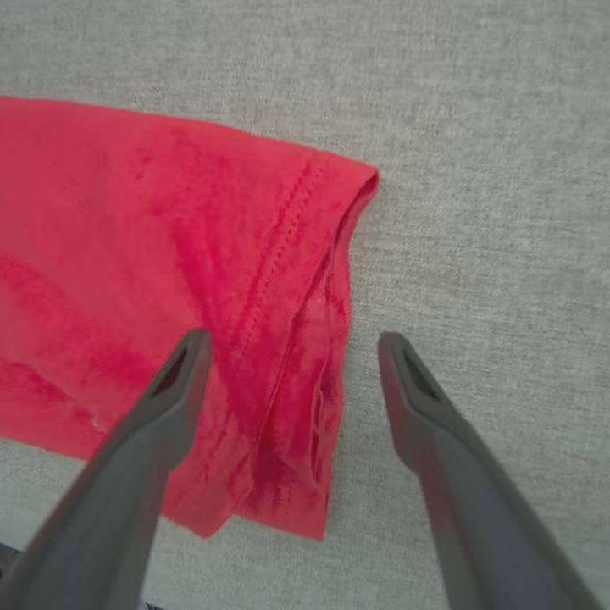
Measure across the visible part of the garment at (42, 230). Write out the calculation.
Actual span ≈ 13.3 cm
Edges: (10, 437), (62, 102)
Span in the image = √((62 - 10)² + (437 - 102)²) = 339 px
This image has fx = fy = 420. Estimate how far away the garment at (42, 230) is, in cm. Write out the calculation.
Distance = focal length · actual span / span in the image = 420 · 13.3 / 339 = 16.5 cm
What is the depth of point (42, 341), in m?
0.155
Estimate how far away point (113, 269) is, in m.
0.137
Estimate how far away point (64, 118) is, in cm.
14.1
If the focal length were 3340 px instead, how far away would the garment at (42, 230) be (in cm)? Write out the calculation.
Distance = focal length · actual span / span in the image = 3340 · 13.3 / 339 = 131.0 cm
